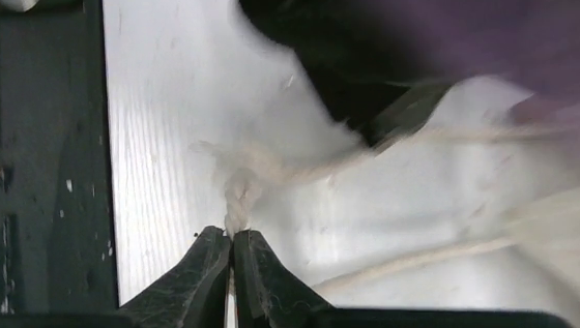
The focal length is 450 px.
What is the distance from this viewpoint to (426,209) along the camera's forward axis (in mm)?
268

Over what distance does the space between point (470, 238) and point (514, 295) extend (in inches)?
1.55

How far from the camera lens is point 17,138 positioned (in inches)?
9.82

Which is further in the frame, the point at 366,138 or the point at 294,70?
the point at 294,70

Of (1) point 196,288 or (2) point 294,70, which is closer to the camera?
(1) point 196,288

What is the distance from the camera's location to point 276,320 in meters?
0.07

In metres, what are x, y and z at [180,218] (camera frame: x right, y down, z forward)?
(-0.063, 0.032, 0.253)

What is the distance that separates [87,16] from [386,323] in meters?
0.29

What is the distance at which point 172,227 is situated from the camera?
0.25 m

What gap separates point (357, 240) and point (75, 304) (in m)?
0.16

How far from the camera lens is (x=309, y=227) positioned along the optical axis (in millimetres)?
260

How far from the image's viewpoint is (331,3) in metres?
0.09

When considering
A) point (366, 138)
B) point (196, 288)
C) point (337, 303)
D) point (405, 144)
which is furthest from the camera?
point (405, 144)

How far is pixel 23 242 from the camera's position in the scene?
240 mm

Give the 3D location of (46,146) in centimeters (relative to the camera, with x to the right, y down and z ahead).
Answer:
(-14.4, -1.1, 25.1)

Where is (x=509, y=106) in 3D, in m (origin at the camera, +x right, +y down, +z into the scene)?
(0.130, -0.034, 0.284)

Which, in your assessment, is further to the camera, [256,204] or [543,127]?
[543,127]

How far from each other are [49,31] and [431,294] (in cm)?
27.4

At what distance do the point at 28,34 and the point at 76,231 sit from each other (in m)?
0.12

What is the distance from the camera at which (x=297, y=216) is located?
26.0cm

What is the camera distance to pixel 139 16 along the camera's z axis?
27.2 cm

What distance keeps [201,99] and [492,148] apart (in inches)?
6.86

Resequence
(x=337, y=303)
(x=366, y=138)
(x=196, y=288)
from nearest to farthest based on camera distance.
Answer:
(x=196, y=288) → (x=366, y=138) → (x=337, y=303)
